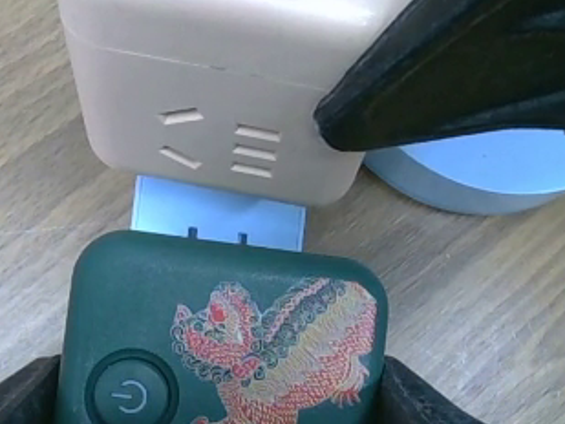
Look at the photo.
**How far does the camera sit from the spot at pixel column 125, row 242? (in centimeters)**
12.3 centimeters from the camera.

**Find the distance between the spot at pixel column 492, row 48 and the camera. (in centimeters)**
Maybe 10.0 centimeters.

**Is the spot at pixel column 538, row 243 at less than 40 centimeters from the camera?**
Yes.

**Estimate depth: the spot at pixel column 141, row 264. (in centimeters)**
12.1 centimeters, roughly.

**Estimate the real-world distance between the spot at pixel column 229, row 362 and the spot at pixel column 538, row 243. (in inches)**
roughly 5.4 inches

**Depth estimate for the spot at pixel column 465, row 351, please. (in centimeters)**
Its depth is about 21.6 centimeters.

